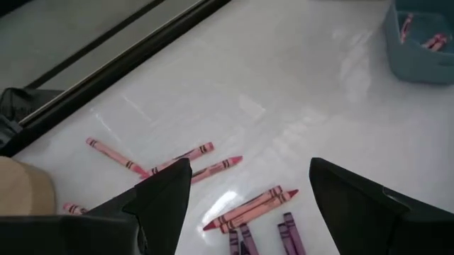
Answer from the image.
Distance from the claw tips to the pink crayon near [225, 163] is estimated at 17.0 cm.
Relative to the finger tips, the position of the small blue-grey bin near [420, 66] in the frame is higher.
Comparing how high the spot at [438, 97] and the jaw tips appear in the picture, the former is higher.
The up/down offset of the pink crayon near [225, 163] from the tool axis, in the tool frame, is 7.9 cm down.
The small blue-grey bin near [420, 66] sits 31.6 cm from the gripper's fingertips.
